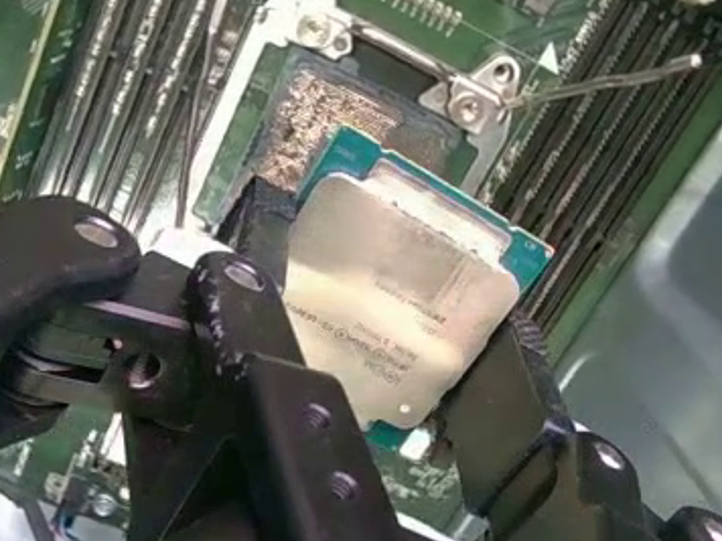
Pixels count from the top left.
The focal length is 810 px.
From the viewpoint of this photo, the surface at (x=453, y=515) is 11 in away.
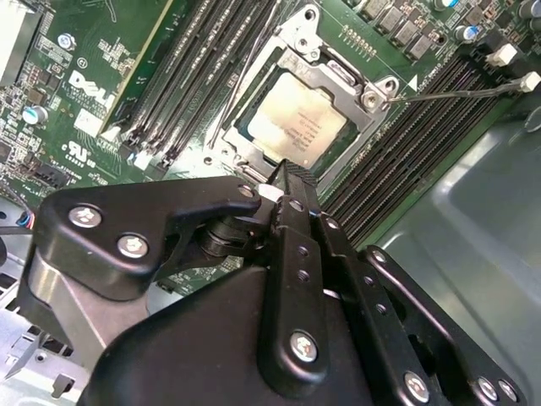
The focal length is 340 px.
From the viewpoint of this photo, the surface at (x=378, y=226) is 9 in away.
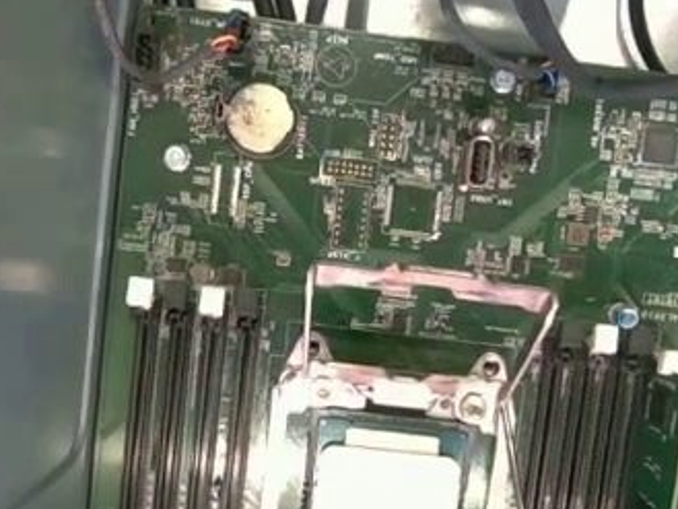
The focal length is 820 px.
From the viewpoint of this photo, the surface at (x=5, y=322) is 7 in away.
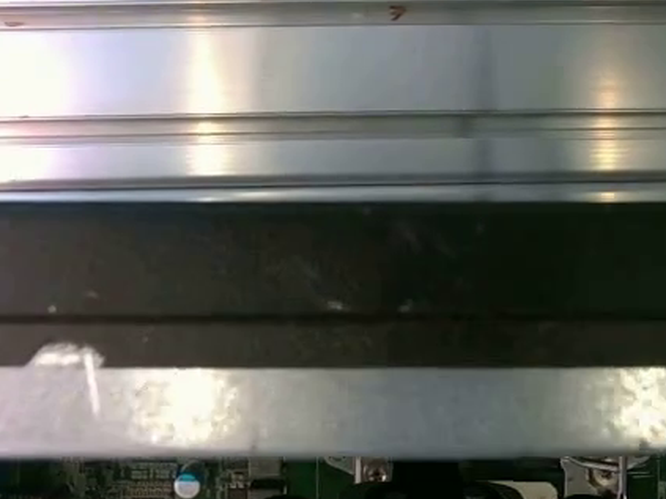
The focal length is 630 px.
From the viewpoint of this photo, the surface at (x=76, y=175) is 9 in away.
